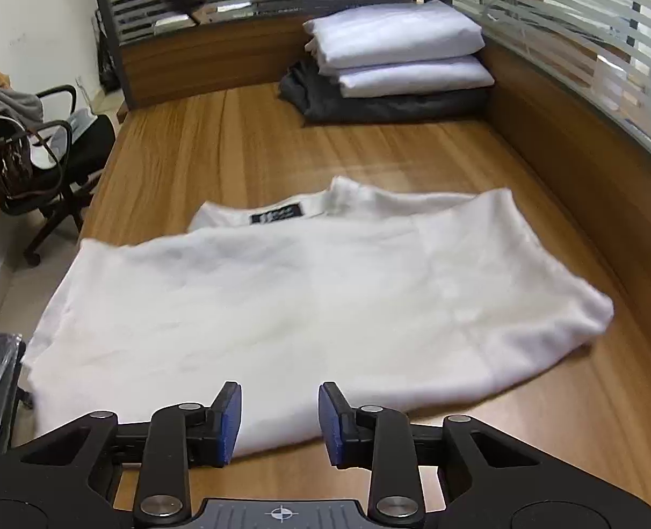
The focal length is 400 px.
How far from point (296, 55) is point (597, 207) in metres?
0.57

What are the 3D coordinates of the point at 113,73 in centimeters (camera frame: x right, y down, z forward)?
(-171.3, -163.7, 273.5)

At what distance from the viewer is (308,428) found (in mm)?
263

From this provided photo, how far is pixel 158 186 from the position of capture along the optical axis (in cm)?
48.8

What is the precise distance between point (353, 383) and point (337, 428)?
0.592 ft

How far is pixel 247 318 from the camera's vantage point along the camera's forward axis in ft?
1.08

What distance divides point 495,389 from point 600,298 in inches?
5.45

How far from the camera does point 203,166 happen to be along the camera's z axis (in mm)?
514

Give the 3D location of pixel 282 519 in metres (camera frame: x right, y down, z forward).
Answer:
(-0.006, 0.037, 0.050)

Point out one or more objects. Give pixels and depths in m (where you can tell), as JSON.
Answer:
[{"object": "desk", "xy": [286, 145], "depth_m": 0.545}, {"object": "slatted partition", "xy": [581, 11]}]

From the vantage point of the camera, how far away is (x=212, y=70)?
2.172 ft

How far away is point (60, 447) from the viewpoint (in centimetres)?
6.3

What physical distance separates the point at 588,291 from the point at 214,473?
1.163 feet

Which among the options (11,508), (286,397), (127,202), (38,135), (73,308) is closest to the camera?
(11,508)

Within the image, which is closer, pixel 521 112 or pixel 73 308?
pixel 73 308

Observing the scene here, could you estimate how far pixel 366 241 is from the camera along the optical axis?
389mm

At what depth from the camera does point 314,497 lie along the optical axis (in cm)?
24.5

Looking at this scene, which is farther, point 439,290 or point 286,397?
point 439,290
